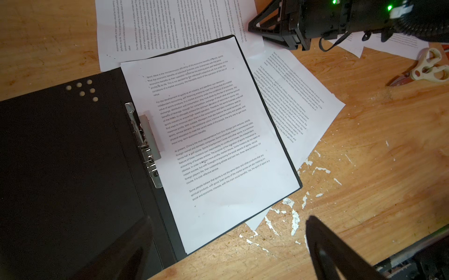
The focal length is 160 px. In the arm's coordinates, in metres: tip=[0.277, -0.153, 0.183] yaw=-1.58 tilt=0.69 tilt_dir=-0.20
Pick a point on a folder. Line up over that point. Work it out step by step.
Folder: at (60, 157)
Spot straight below the gripper: (209, 191)
Offset right in the image: about -0.220 m
Offset up in the image: about 0.050 m
Image right, in the arm's axes = (cos(yaw), sin(yaw)) = (cos(-1.58), sin(-1.58)) = (-0.009, -1.000)
Image up, in the arm's axes = (-sin(yaw), cos(yaw)) = (1.000, -0.009)
Move = offset right * image right + offset up * image up = -0.220 * (-0.009, -1.000) + 0.050 * (1.000, -0.009) = (0.052, 0.220) m
Goal = tip + move = (0.277, -0.153) + (0.052, 0.220) = (0.329, 0.067) m
Length of the move = sqrt(0.052^2 + 0.220^2) = 0.226 m
Lined up before moving (within 0.02 m)? 0.226 >= 0.02, so no
